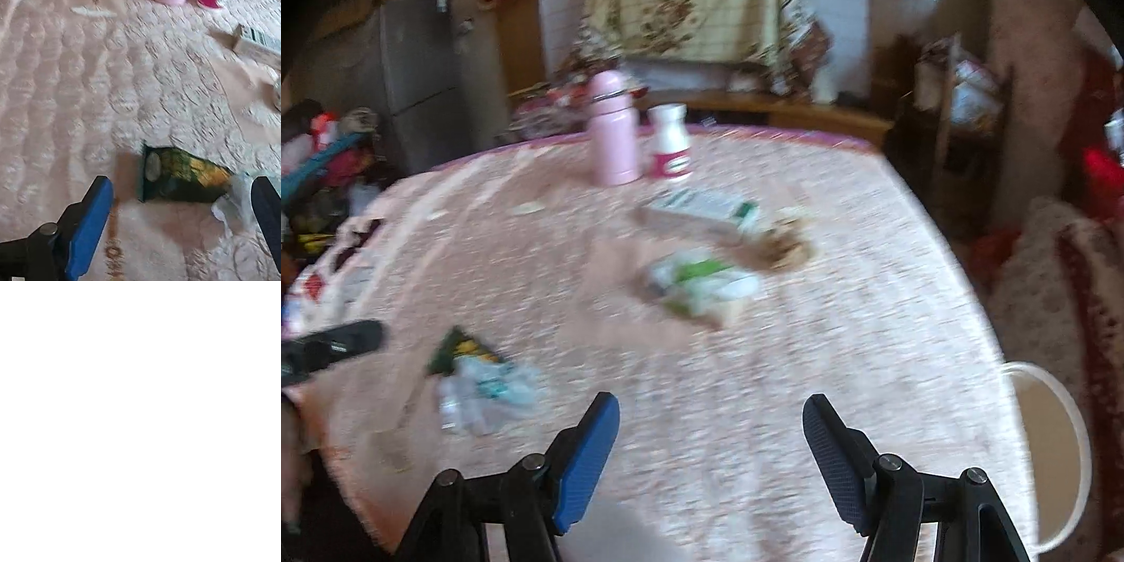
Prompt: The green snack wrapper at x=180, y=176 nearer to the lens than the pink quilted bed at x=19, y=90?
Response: yes

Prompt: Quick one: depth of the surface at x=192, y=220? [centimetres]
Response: 18.8cm

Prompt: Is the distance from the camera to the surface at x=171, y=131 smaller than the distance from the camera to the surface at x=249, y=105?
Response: yes

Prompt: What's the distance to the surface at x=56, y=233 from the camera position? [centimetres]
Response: 8.6cm

